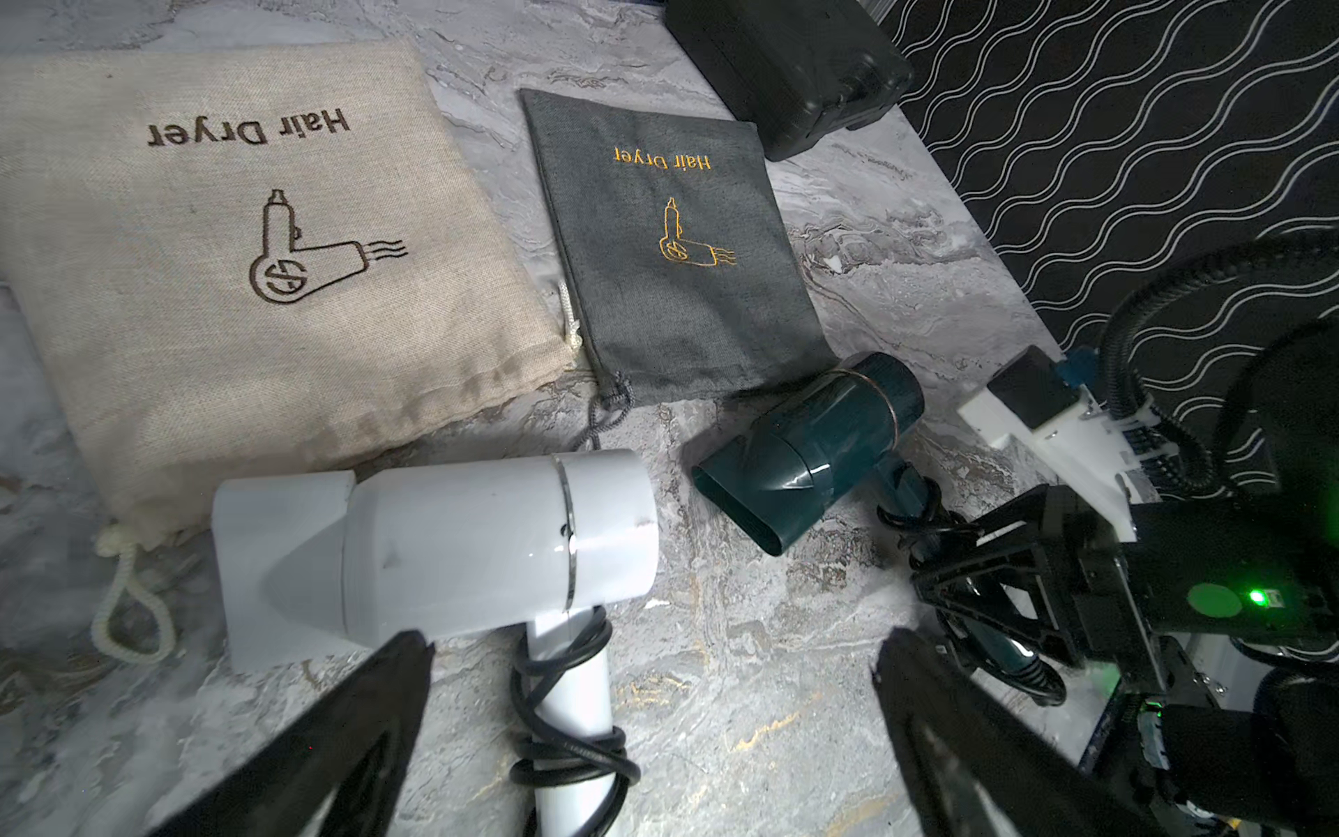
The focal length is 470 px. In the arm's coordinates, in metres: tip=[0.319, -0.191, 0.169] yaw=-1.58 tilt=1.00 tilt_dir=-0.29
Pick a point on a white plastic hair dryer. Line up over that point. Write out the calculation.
White plastic hair dryer: pixel (464, 543)
Going straight down, the gripper lands at: (548, 657)
Offset right in the picture ~ -0.038 m
Offset up in the picture ~ 0.036 m
Picture right, in the arm's axes = (cos(yaw), sin(yaw)) = (cos(-1.58), sin(-1.58)) = (-0.009, -1.000)
Picture up, in the arm's axes = (-sin(yaw), cos(yaw)) = (1.000, -0.009)
Move = offset right * picture right + offset up * picture up = -0.038 * (-0.009, -1.000) + 0.036 * (1.000, -0.009) = (0.036, 0.038) m
Target = tip + move = (0.319, -0.191) + (0.036, 0.038) = (0.355, -0.153) m
Length of the move = sqrt(0.036**2 + 0.038**2) = 0.052 m
Lined up already (within 0.02 m)? 0.052 >= 0.02, so no
